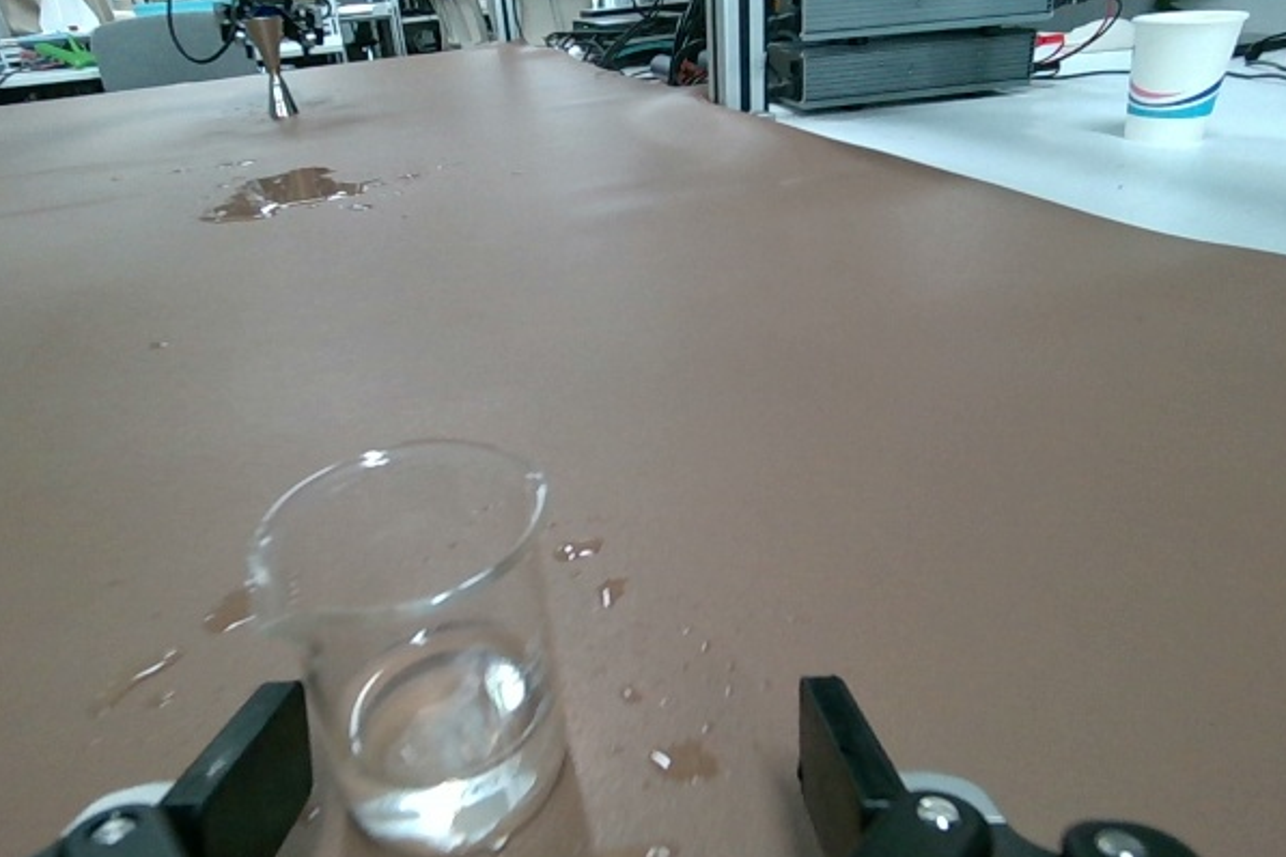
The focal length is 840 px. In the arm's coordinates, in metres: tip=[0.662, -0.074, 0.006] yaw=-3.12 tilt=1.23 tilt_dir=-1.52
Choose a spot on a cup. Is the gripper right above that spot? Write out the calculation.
Cup: at (395, 565)
Where the gripper would land: (563, 730)
Gap right in the image ≈ -0.048 m
Gap up in the image ≈ 0.058 m
Image right, in the arm's axes = (cos(yaw), sin(yaw)) = (cos(-3.12), sin(-3.12)) = (-1.000, -0.022)
Image up, in the arm's axes = (-sin(yaw), cos(yaw)) = (0.022, -1.000)
Move = gap right × image right + gap up × image up = -0.048 × (-1.000, -0.022) + 0.058 × (0.022, -1.000) = (0.049, -0.057) m
New position = tip + move = (0.662, -0.074) + (0.049, -0.057) = (0.711, -0.131) m
Length of the move = √(0.049² + (-0.057)²) = 0.075 m
Lined up (within 0.02 m)? 0.075 ≥ 0.02, so no
